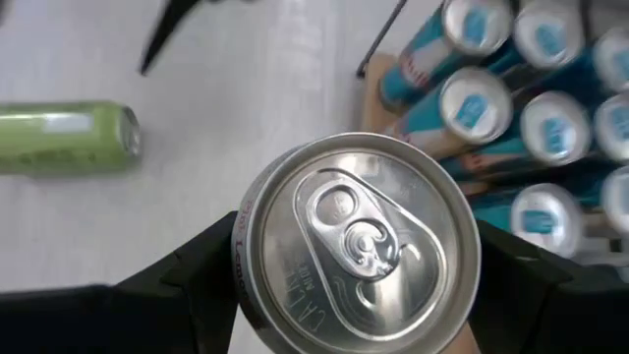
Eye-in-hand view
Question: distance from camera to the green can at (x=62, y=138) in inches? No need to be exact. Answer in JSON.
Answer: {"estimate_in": 11}

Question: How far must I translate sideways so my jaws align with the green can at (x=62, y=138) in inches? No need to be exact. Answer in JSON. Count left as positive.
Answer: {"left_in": 9}

